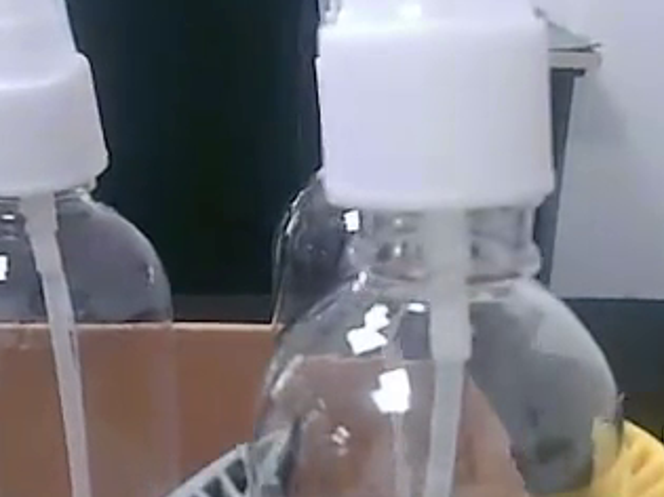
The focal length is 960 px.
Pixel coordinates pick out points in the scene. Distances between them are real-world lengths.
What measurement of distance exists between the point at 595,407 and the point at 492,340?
0.014 m

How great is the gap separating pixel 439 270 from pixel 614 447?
0.029 m

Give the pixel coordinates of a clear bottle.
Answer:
[414,396]

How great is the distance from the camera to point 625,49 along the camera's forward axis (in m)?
1.413

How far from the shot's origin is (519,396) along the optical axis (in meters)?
0.097

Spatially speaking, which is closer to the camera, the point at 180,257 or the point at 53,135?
the point at 53,135

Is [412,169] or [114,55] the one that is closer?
[412,169]

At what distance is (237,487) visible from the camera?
111 mm

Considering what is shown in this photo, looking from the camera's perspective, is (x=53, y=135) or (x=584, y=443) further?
(x=53, y=135)

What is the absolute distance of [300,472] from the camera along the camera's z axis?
102 millimetres

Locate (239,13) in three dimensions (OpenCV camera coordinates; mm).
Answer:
(-46, -118, 494)

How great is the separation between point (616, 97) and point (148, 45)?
1081mm

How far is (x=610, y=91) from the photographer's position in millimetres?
1451

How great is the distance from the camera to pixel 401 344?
0.322 ft

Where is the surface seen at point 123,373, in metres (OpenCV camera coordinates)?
(-0.036, 0.022, 0.169)

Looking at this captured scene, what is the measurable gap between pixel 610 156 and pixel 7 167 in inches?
56.82

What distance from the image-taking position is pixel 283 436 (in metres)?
0.104

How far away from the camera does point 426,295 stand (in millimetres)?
95
